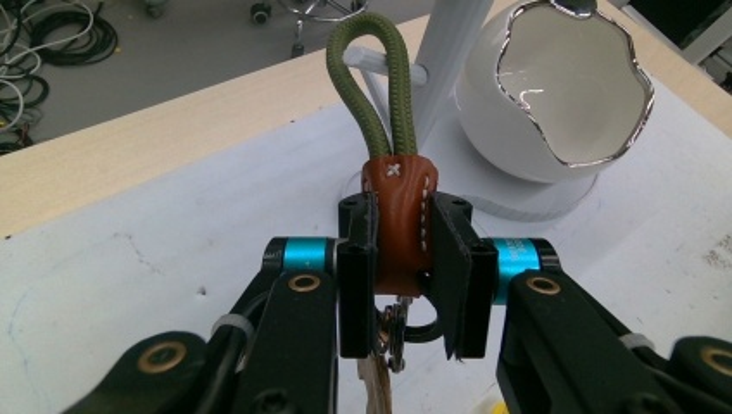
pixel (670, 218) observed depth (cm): 32.7
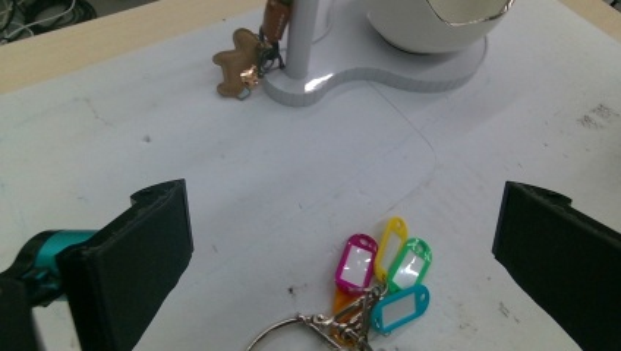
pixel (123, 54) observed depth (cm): 27.4
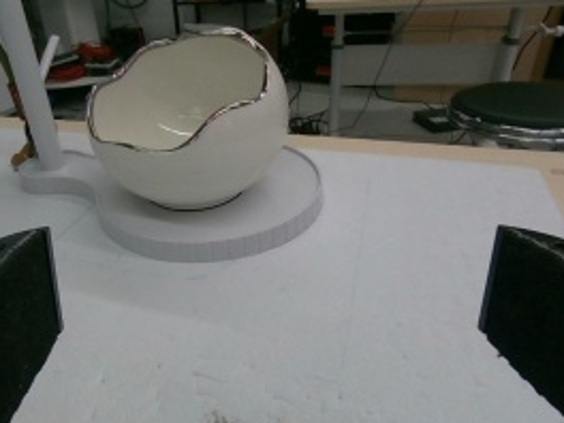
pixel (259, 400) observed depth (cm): 19.9
